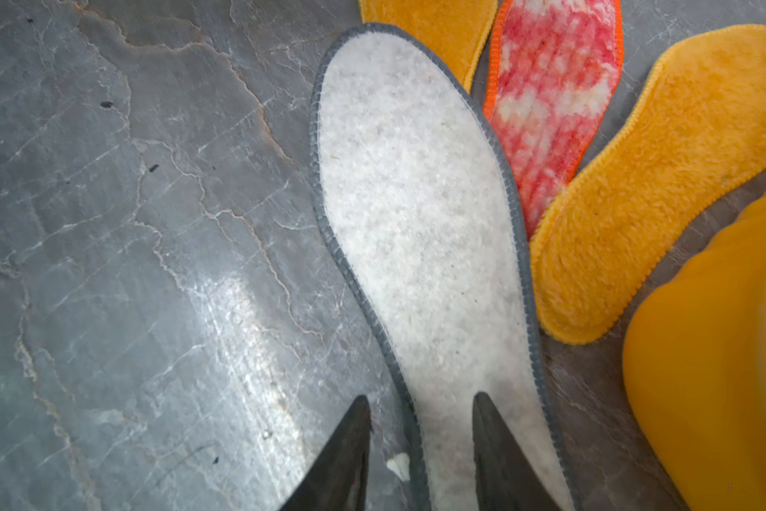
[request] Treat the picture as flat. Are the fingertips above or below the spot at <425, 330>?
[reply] Below
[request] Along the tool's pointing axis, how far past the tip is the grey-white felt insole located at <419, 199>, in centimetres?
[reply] Roughly 5.7 cm
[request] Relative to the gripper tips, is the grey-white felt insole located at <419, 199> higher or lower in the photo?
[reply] Higher
